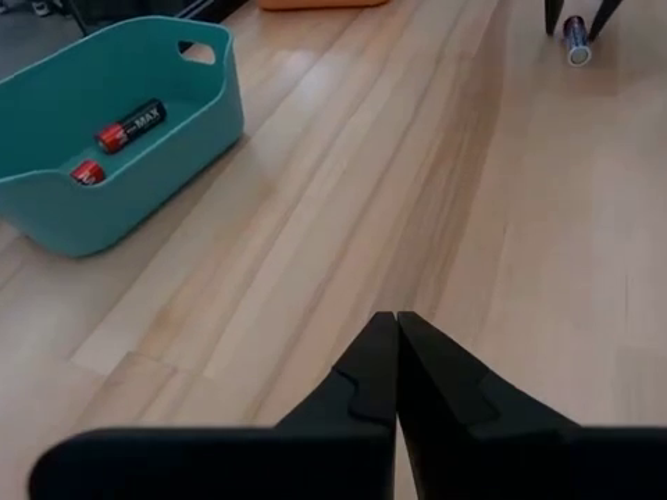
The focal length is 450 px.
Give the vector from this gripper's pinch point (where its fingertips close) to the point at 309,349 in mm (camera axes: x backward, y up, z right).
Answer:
(-71, -20, -24)

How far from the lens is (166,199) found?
0.826 feet

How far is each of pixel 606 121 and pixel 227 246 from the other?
22.1 centimetres

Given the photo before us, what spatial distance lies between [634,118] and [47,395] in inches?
12.66

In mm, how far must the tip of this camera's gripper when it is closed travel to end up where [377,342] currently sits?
25

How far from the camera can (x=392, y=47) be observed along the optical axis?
34.7 cm

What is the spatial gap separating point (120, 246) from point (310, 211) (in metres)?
0.101

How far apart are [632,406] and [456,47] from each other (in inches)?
10.88

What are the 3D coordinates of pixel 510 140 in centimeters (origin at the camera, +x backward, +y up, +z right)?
(-25.0, 6.2, 10.0)

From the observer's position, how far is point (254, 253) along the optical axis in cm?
22.0

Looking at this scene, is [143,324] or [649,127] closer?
[143,324]

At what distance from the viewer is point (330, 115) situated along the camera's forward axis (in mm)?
294

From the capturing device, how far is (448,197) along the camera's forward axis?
0.226 m

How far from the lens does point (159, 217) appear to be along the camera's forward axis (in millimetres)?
249

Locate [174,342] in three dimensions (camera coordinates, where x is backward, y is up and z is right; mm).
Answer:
(-192, -39, -67)

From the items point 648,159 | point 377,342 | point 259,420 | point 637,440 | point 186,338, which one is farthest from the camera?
point 648,159

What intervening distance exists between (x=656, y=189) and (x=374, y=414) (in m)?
0.219

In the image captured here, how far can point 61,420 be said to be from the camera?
0.176 m

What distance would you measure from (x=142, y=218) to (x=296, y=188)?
8.3 cm

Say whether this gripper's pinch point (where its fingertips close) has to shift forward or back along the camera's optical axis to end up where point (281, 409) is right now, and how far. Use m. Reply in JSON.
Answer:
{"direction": "forward", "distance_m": 0.056}

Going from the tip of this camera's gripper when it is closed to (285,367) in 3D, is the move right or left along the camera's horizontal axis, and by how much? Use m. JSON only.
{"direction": "left", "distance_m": 0.033}

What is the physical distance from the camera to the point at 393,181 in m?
0.242

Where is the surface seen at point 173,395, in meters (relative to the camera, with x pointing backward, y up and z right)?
(-0.176, -0.056, -0.062)

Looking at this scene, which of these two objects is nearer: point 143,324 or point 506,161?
point 143,324

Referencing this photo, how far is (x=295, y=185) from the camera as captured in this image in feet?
0.824

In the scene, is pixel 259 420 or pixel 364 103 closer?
pixel 259 420

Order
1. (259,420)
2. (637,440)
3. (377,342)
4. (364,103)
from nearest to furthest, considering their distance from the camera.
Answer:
(637,440) < (377,342) < (259,420) < (364,103)
